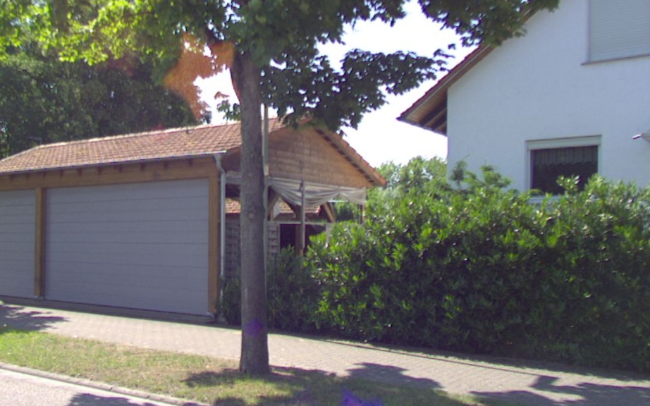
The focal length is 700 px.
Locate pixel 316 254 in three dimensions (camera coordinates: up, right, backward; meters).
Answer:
(-0.81, -0.17, -11.64)

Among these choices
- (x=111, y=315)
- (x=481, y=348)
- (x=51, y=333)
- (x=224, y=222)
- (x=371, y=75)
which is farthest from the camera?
(x=111, y=315)

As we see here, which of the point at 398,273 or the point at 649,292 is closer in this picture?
the point at 649,292

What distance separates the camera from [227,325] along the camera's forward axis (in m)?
12.8

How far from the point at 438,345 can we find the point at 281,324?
289 cm

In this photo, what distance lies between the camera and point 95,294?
1494cm

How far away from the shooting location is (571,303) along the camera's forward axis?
9.44 metres

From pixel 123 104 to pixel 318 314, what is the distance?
24494mm

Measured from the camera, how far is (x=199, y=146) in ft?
46.2

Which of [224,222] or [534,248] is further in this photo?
[224,222]

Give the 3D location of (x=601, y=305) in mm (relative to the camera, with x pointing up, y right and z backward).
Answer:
(-1234, 3324, -9384)

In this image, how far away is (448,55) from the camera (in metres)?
8.01

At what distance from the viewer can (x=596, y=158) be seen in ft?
46.8

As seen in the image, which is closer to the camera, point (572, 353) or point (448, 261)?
point (572, 353)

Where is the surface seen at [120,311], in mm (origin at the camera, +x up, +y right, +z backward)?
(-2247, -4314, -14420)

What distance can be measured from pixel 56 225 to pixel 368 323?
8.55 metres

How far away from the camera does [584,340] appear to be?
9425 mm

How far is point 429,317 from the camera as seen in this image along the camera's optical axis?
10452 millimetres

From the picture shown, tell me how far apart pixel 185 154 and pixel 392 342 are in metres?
5.41

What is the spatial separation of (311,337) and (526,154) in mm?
5959

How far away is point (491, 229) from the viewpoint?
10082mm

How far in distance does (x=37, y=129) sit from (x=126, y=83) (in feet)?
15.9

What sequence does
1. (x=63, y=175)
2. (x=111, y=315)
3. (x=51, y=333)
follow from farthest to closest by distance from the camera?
(x=63, y=175), (x=111, y=315), (x=51, y=333)
